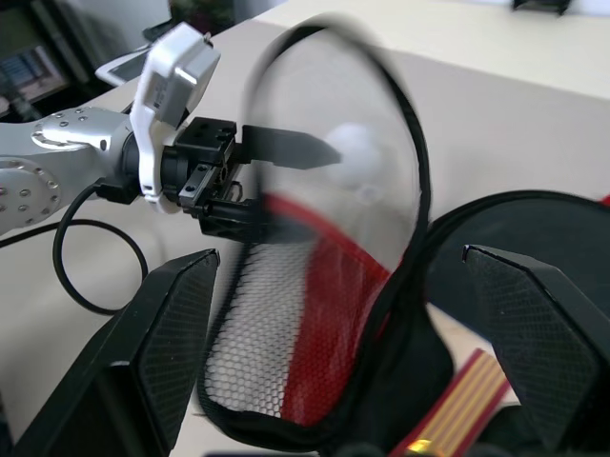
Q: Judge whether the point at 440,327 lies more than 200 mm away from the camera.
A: Yes.
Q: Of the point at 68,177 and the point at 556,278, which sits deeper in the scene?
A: The point at 68,177.
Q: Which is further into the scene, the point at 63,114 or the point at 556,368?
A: The point at 63,114.
